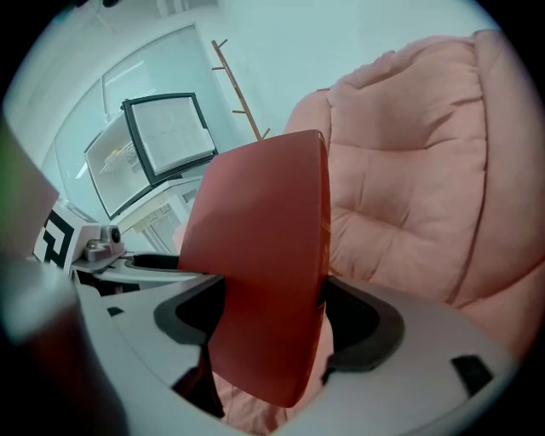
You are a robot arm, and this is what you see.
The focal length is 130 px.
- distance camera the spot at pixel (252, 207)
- 104 millimeters
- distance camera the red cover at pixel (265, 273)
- 84 millimeters
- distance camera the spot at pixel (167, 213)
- 453 millimeters
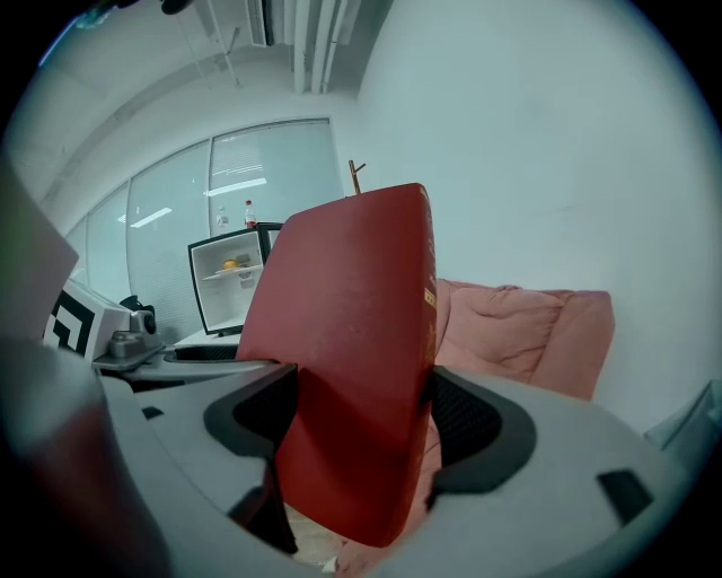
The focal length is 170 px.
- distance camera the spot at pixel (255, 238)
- 760 millimeters
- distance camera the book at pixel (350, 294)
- 98 millimeters
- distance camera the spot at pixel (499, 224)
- 433 millimeters
